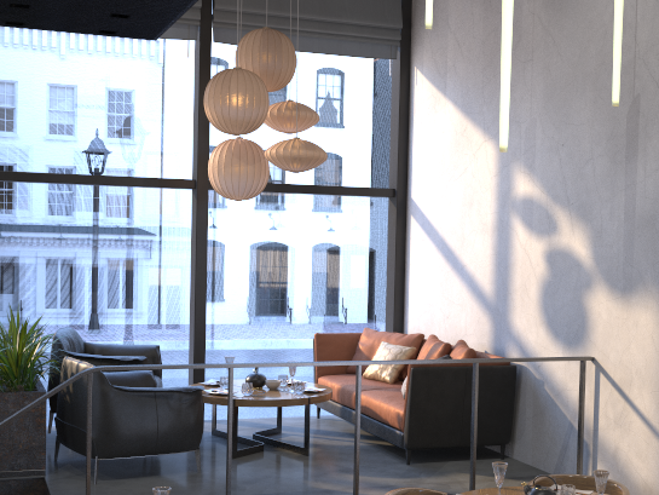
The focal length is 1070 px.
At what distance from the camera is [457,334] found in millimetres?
8651

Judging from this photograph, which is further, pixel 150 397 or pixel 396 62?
pixel 396 62

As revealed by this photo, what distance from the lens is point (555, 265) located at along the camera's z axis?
285 inches

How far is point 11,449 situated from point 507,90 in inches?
161

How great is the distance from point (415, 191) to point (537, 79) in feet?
7.35

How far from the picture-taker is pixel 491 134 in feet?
26.8

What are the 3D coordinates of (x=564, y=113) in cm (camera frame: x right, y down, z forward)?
(158, -90, 718)

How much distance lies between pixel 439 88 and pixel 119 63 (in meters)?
18.0

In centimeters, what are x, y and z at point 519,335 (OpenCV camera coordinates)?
(137, 64, 768)

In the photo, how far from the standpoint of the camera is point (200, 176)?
911 centimetres

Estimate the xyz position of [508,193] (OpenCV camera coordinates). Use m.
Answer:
(1.33, -0.40, 7.90)

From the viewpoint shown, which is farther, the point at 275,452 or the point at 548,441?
the point at 275,452

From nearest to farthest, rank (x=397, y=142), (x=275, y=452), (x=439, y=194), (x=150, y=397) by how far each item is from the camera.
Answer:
(x=150, y=397)
(x=275, y=452)
(x=439, y=194)
(x=397, y=142)

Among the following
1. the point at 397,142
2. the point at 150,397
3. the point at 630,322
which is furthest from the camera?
the point at 397,142

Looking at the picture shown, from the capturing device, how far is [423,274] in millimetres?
9328

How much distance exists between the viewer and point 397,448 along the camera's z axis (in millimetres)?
8037

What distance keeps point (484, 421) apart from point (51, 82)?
65.5 ft

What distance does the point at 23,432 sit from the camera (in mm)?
6917

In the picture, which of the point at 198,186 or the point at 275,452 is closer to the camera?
the point at 275,452

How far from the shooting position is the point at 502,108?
464 centimetres

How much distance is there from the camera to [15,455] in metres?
6.90

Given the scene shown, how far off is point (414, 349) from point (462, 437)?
1396 millimetres

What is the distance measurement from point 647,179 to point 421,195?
10.9 feet
